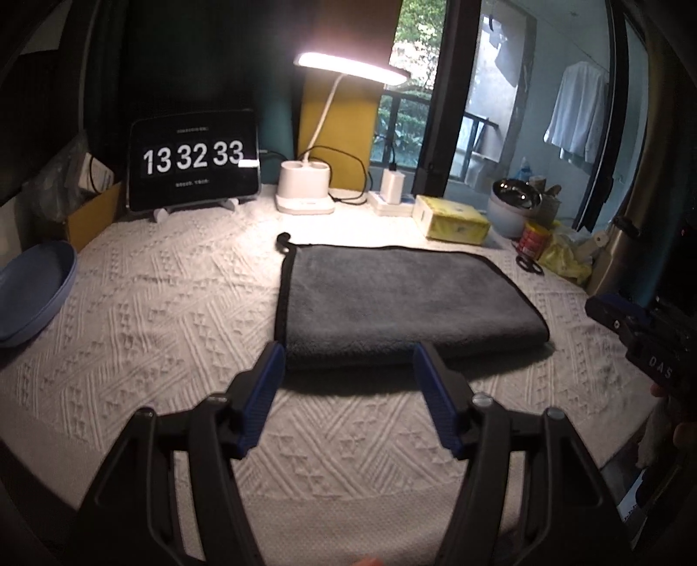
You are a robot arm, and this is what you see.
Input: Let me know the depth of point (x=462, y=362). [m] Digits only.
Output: 0.224
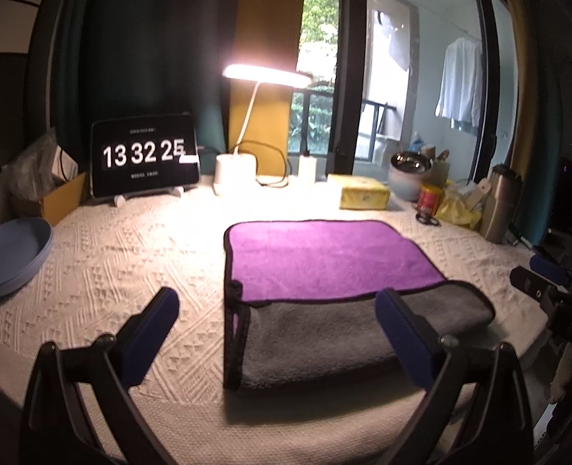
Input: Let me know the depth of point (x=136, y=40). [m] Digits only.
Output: 0.325
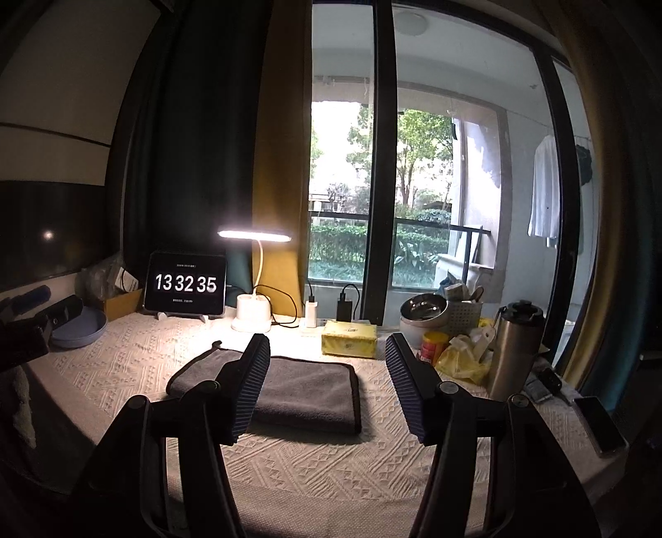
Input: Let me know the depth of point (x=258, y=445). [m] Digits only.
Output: 0.260
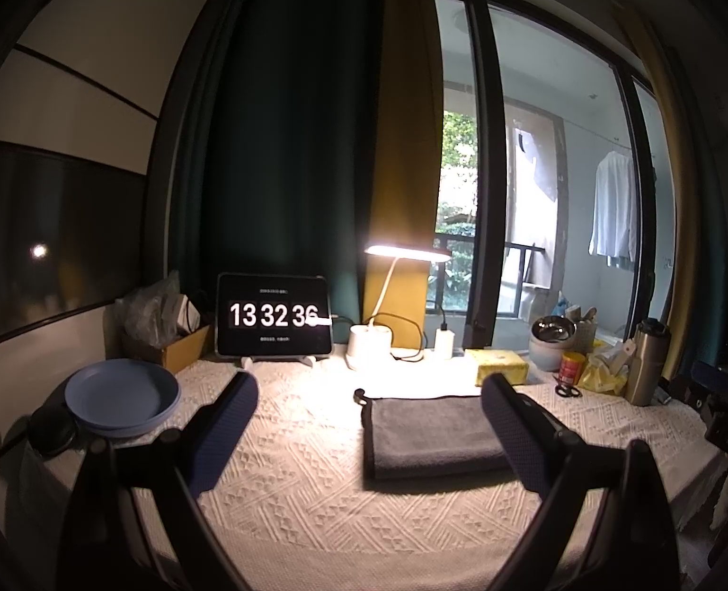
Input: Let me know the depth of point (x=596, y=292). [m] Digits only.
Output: 2.034
